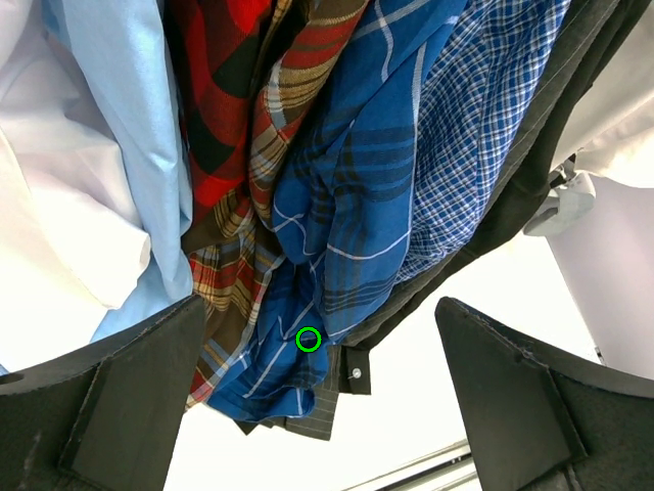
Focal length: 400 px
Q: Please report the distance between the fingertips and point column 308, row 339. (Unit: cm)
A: 30.2cm from the fingertips.
